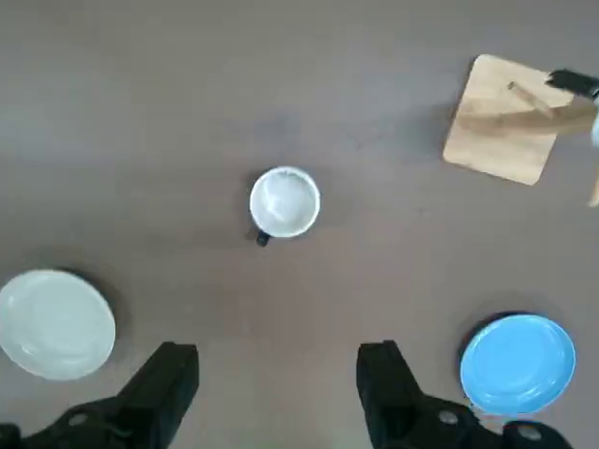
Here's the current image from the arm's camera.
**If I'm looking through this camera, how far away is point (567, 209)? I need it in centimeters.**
59.8

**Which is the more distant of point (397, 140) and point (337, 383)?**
point (337, 383)

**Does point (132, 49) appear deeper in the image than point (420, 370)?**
No

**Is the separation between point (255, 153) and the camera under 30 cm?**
No

